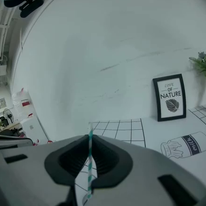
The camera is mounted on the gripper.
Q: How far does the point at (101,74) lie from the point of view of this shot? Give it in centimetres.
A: 40.0cm
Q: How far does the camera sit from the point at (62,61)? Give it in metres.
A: 0.450m
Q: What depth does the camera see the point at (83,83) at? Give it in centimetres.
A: 45.5cm
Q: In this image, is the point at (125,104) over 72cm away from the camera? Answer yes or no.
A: no
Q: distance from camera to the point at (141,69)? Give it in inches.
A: 13.0in
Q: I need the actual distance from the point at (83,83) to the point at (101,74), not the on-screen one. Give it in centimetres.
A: 14.4cm
